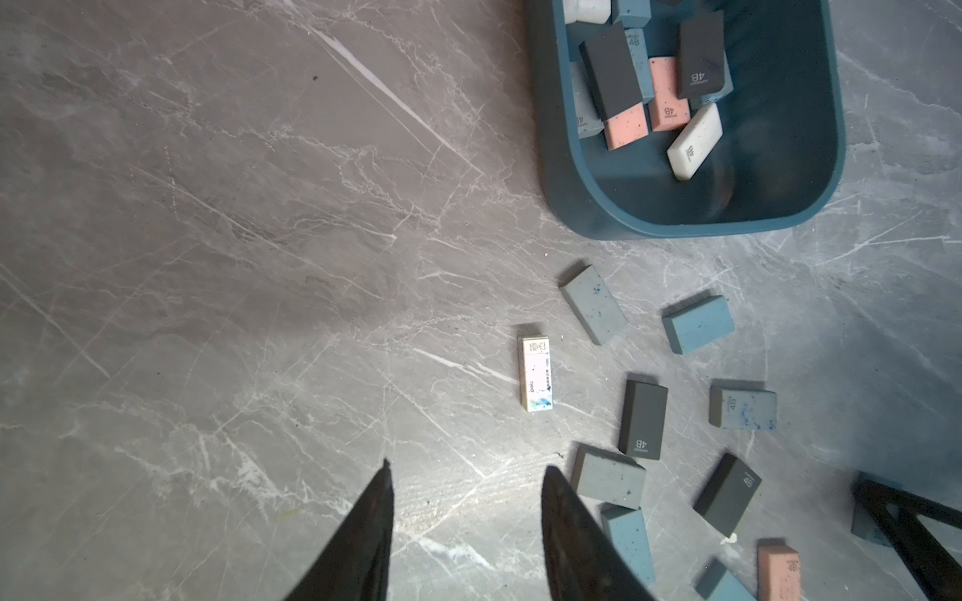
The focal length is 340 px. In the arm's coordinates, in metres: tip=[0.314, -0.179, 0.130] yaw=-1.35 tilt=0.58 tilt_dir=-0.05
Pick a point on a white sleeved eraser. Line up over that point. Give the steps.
White sleeved eraser: at (699, 136)
Where the gripper would land: (438, 399)
Offset right in the image ~ 0.171 m
Offset up in the image ~ 0.160 m
Image right, in the arm's axes = (cos(yaw), sin(yaw)) = (cos(-1.35), sin(-1.35)) = (0.219, -0.976)
Image up, in the arm's axes = (-sin(yaw), cos(yaw)) = (0.976, 0.219)
Move = offset right * image right + offset up * image up = 0.171 * (0.219, -0.976) + 0.160 * (0.976, 0.219) = (0.194, -0.132) m
New position = tip + move = (0.314, -0.179) + (0.194, -0.132) = (0.508, -0.311) m
Length of the move = sqrt(0.194**2 + (-0.132)**2) = 0.235 m
Lined up before moving (within 0.02 m)? 0.235 >= 0.02, so no
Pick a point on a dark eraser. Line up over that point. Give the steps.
Dark eraser: at (646, 397)
Where the gripper would land: (438, 399)
Offset right in the image ~ 0.136 m
Offset up in the image ~ -0.002 m
Image right, in the arm's axes = (cos(yaw), sin(yaw)) = (cos(-1.35), sin(-1.35)) = (0.219, -0.976)
Image up, in the arm's axes = (-sin(yaw), cos(yaw)) = (0.976, 0.219)
Move = offset right * image right + offset up * image up = 0.136 * (0.219, -0.976) + (-0.002) * (0.976, 0.219) = (0.028, -0.133) m
New position = tip + move = (0.314, -0.179) + (0.028, -0.133) = (0.342, -0.312) m
Length of the move = sqrt(0.028**2 + (-0.133)**2) = 0.136 m
Lined up before moving (within 0.02 m)? 0.136 >= 0.02, so no
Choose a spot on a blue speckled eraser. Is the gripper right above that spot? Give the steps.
Blue speckled eraser: at (699, 324)
Where the gripper would land: (438, 399)
Offset right in the image ~ 0.177 m
Offset up in the image ~ 0.043 m
Image right, in the arm's axes = (cos(yaw), sin(yaw)) = (cos(-1.35), sin(-1.35)) = (0.219, -0.976)
Image up, in the arm's axes = (-sin(yaw), cos(yaw)) = (0.976, 0.219)
Move = offset right * image right + offset up * image up = 0.177 * (0.219, -0.976) + 0.043 * (0.976, 0.219) = (0.081, -0.163) m
New position = tip + move = (0.314, -0.179) + (0.081, -0.163) = (0.395, -0.342) m
Length of the move = sqrt(0.081**2 + (-0.163)**2) = 0.182 m
Lined up (within 0.02 m)? 0.182 >= 0.02, so no
